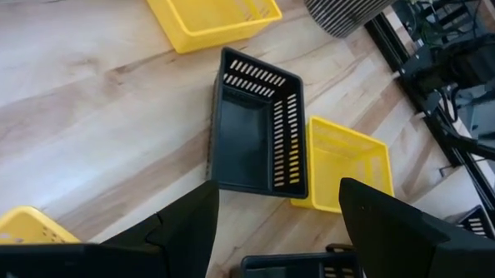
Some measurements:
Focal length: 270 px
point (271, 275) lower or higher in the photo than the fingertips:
lower
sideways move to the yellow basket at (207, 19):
left: 7.4 cm
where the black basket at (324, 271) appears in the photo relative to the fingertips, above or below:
below
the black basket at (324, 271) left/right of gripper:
right
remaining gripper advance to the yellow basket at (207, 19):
30.0 cm
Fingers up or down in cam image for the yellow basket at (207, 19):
up
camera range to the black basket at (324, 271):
33.4 cm
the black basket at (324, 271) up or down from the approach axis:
down
